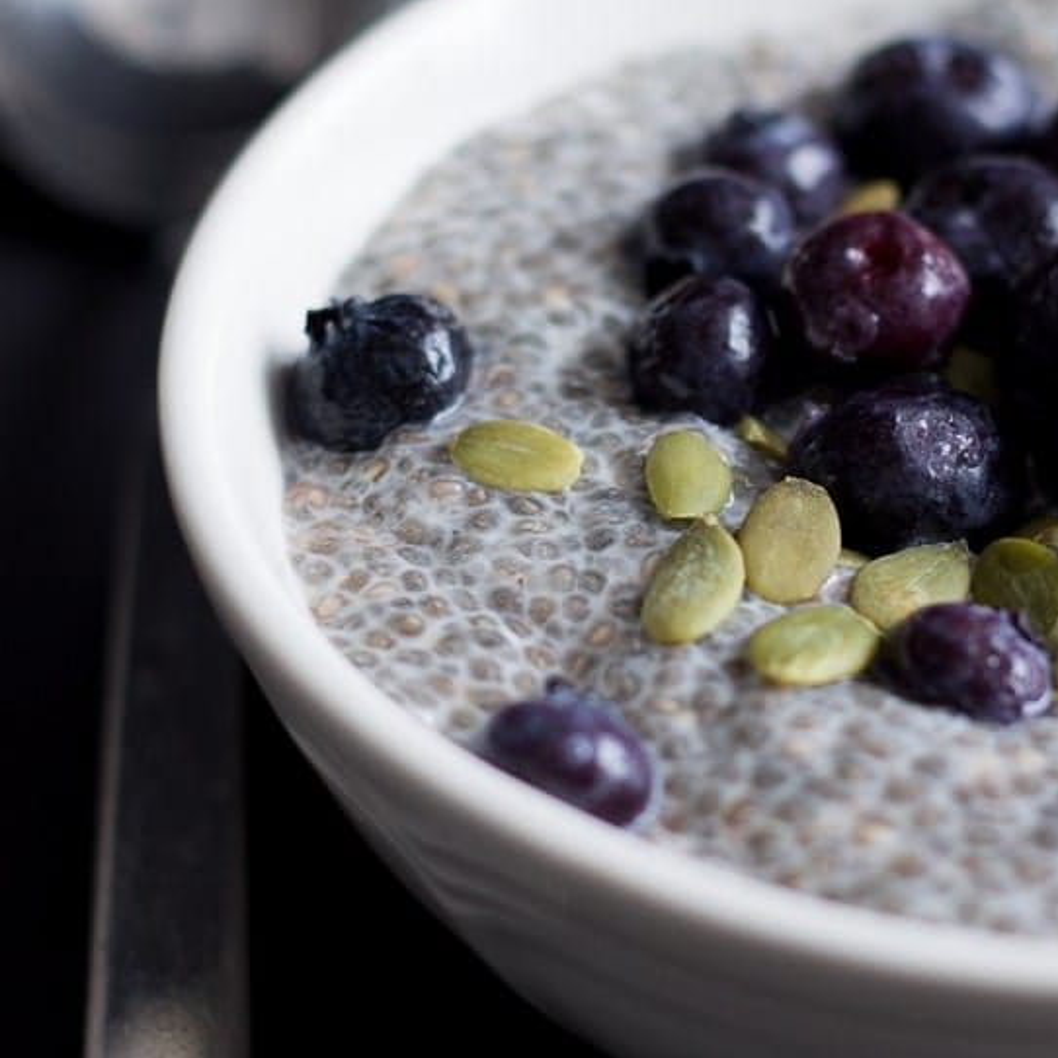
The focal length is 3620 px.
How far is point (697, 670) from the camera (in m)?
0.252
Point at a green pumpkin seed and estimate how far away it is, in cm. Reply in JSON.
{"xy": [813, 647], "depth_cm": 25.1}
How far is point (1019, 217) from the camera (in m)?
0.290
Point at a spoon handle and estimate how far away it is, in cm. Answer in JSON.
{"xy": [170, 971], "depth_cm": 26.9}
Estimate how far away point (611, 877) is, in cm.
23.0
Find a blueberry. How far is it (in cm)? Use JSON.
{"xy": [910, 465], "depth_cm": 26.5}
